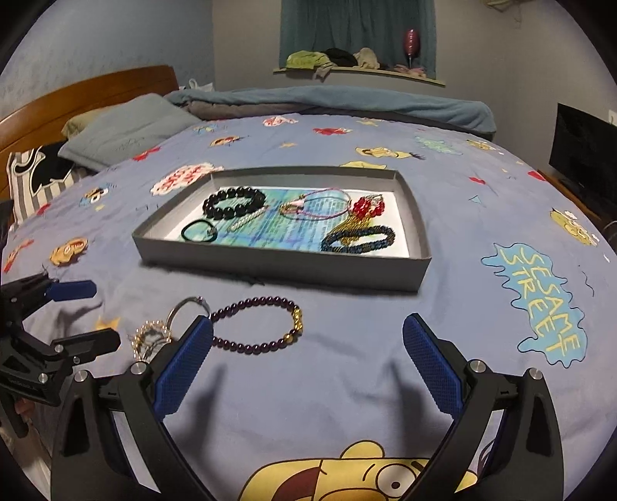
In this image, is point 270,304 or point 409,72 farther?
point 409,72

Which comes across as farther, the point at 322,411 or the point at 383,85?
the point at 383,85

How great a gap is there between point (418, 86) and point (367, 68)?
50.4cm

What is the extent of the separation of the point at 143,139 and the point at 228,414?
3.388 feet

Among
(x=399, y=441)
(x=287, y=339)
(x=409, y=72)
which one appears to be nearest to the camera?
(x=399, y=441)

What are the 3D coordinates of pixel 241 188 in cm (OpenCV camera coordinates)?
(-9.6, -9.6, 33.7)

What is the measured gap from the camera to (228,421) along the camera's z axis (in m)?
0.106

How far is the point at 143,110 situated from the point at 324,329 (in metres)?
1.316

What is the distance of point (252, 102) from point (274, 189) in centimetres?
98.5

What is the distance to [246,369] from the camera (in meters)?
0.134

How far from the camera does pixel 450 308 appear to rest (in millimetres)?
160

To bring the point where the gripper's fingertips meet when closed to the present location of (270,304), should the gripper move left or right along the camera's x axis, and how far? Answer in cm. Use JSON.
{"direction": "left", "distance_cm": 2.8}

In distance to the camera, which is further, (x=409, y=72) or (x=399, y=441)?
(x=409, y=72)

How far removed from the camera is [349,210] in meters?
0.286

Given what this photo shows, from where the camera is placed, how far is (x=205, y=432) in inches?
3.92

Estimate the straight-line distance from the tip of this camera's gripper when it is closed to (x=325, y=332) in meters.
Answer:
0.034

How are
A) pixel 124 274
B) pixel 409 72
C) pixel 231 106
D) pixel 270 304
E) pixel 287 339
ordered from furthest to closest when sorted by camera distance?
pixel 409 72, pixel 231 106, pixel 124 274, pixel 270 304, pixel 287 339

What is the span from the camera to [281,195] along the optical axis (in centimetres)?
33.3

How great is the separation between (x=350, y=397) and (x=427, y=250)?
0.120 metres

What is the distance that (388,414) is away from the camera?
4.18 inches

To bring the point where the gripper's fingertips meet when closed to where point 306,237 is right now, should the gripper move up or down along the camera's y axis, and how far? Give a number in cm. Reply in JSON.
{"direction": "up", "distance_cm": 5.2}

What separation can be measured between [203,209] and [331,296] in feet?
0.731

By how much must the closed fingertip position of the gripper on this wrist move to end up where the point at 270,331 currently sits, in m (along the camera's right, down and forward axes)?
(-0.025, 0.018, 0.028)

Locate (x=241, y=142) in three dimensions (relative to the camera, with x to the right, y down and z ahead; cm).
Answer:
(-19.1, -32.4, 63.1)

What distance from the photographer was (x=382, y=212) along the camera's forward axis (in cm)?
27.6

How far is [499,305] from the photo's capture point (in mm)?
153

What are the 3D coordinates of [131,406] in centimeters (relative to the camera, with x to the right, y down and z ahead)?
(-5.1, 4.5, 4.4)
